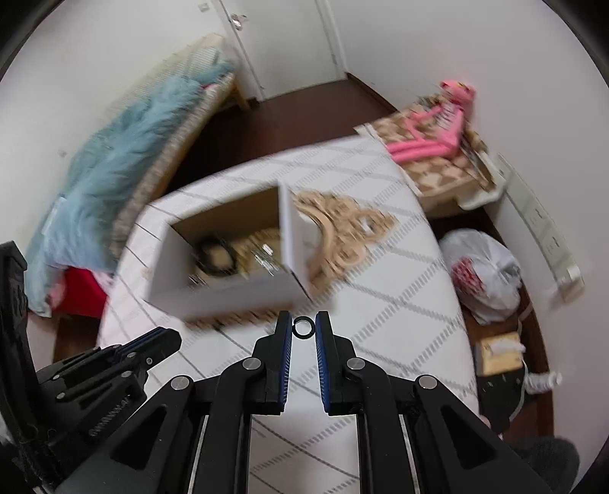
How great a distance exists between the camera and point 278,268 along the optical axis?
278 mm

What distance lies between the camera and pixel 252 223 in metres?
0.31

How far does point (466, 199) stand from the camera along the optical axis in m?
0.54

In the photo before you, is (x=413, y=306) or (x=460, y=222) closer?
(x=413, y=306)

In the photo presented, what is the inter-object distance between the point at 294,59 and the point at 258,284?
2.44 meters

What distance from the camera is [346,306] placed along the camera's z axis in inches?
9.20

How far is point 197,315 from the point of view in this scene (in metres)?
0.26

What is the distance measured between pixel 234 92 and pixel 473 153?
215.4 cm

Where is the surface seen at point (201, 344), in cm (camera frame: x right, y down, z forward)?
(-12.3, 10.5, 25.4)

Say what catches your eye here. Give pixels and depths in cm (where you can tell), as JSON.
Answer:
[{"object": "white plastic bag", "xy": [483, 274], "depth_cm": 43.7}, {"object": "table", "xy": [400, 296], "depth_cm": 22.2}, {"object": "small dark ring", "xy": [303, 327]}]

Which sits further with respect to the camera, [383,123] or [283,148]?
[283,148]

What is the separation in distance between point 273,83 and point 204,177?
4.493 ft

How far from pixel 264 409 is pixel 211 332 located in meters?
0.22

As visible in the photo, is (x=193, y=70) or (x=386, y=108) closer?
(x=386, y=108)

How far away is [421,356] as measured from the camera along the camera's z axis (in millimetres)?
185

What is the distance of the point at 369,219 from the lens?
284mm

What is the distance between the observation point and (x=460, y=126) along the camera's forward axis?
1.597ft

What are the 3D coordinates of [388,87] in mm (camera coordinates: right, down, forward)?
(534, -1062, 1103)
